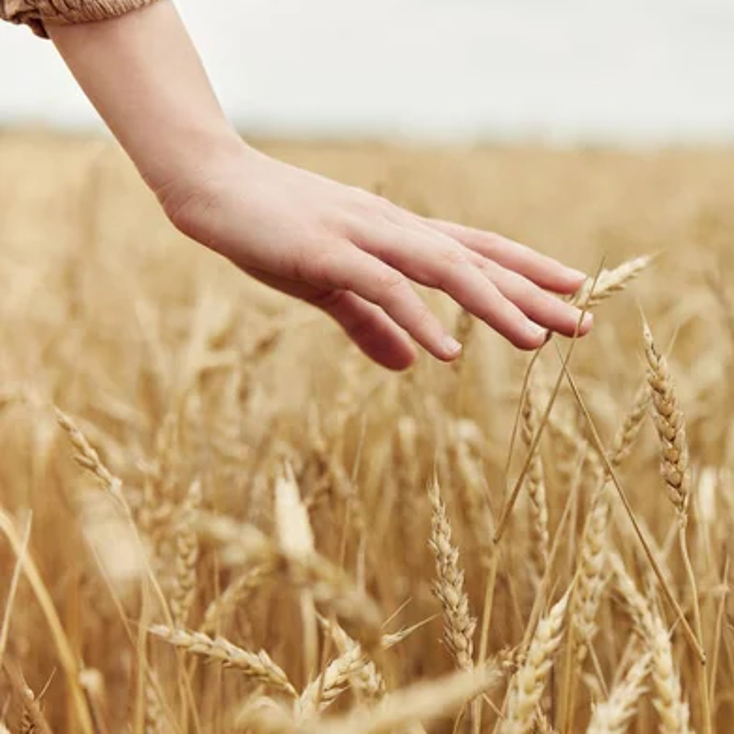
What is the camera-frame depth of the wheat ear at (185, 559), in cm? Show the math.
Opposite edges: (192, 482), (181, 623)
Actual span across the view ≈ 5.8 cm
Apparent span = √((192 − 181)² + (623 − 482)²) = 141 px
Focal length ≈ 2550 px
Depth = focal length × actual span / apparent span = 2550 × 5.8 / 141 = 104.9 cm
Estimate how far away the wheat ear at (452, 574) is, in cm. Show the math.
Opposite edges: (429, 486), (470, 667)
Actual span across the view ≈ 7.0 cm
Apparent span = √((470 − 429)² + (667 − 486)²) = 186 px
Depth = focal length × actual span / apparent span = 2550 × 7.0 / 186 = 96.0 cm
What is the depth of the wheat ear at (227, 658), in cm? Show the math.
Opposite edges: (149, 628), (297, 692)
Actual span across the view ≈ 6.0 cm
Apparent span = √((297 − 149)² + (692 − 628)²) = 161 px
Depth = focal length × actual span / apparent span = 2550 × 6.0 / 161 = 95.0 cm
